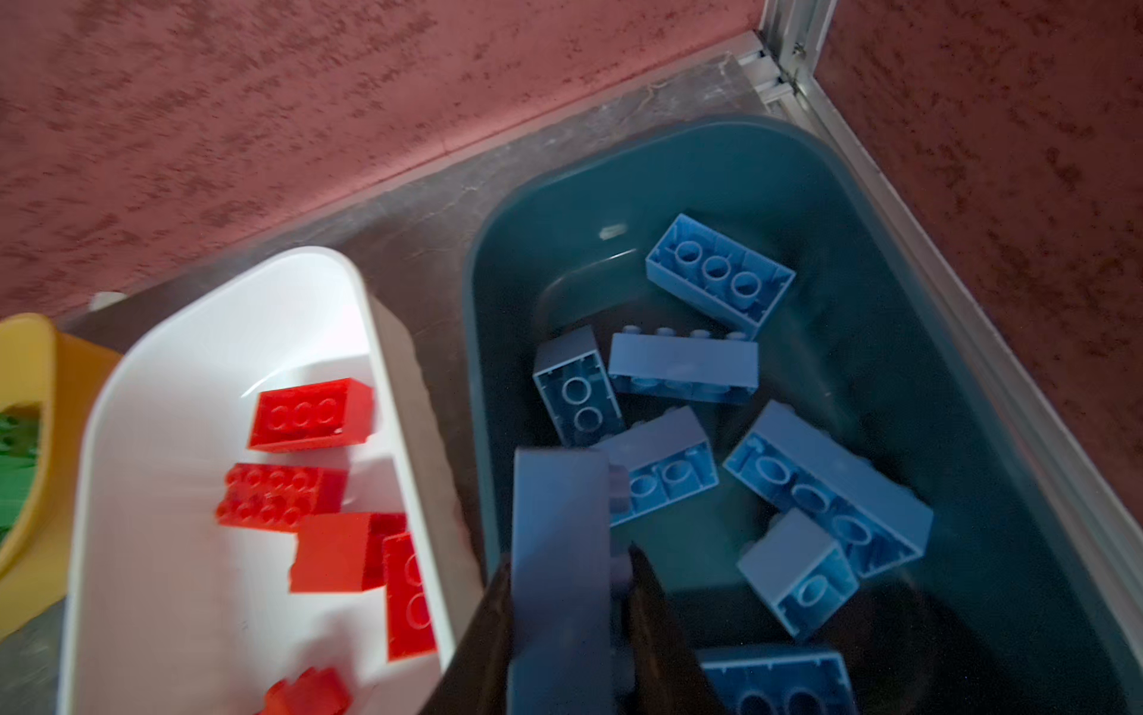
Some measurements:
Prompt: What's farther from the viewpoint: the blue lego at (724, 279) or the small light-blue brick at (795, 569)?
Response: The blue lego.

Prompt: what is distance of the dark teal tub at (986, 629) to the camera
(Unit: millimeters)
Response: 134 mm.

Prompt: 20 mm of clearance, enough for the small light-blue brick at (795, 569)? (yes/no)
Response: No.

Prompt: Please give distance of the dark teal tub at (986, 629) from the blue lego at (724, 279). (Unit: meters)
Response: 0.149 m.

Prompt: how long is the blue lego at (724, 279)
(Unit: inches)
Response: 2.6 in.

